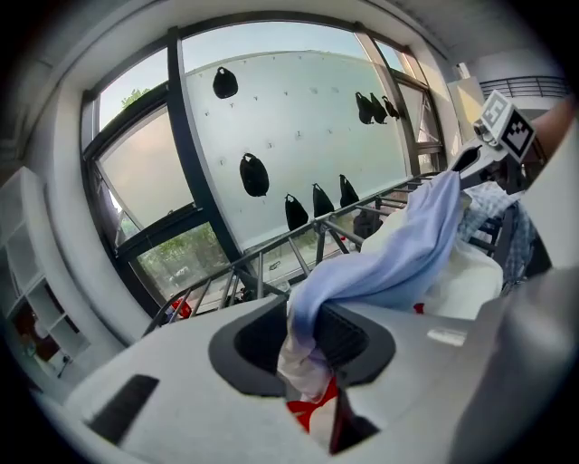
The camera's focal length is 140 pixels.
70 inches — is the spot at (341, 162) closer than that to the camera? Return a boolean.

True

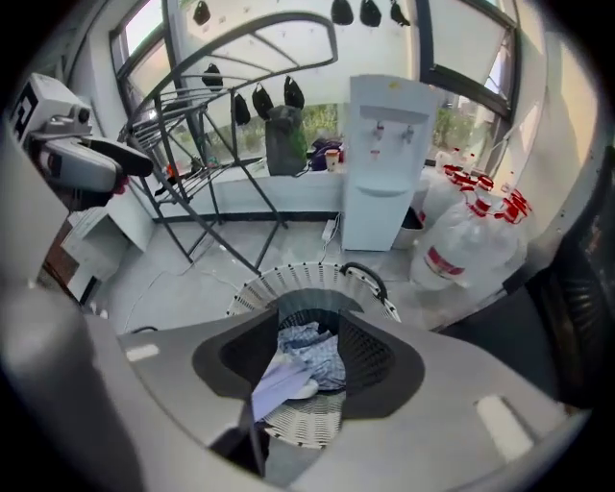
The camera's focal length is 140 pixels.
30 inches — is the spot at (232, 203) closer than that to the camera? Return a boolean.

False

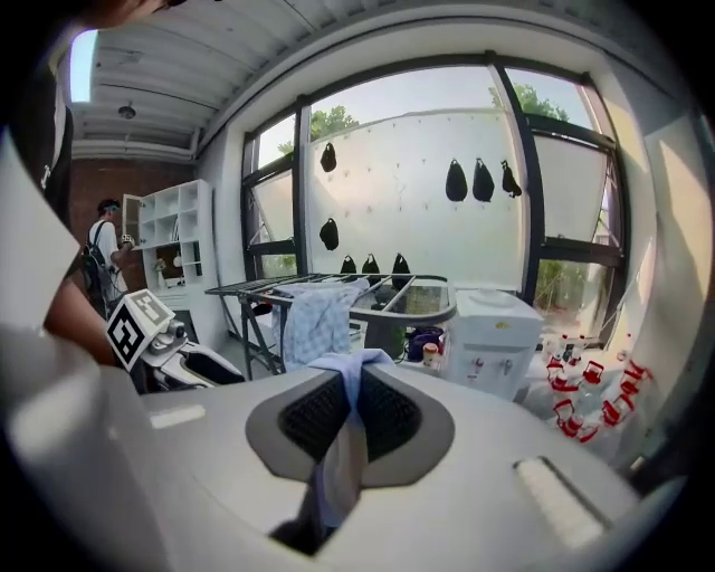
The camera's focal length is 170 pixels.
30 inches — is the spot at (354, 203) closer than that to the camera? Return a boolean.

False

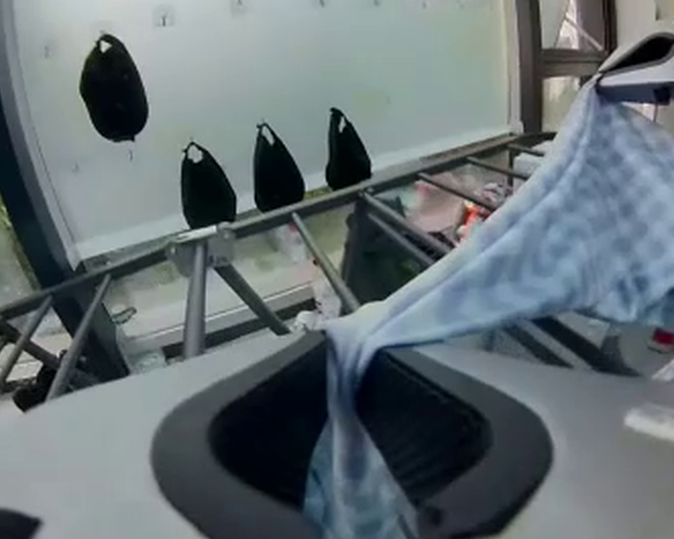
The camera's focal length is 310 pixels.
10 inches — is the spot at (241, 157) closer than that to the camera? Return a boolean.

False

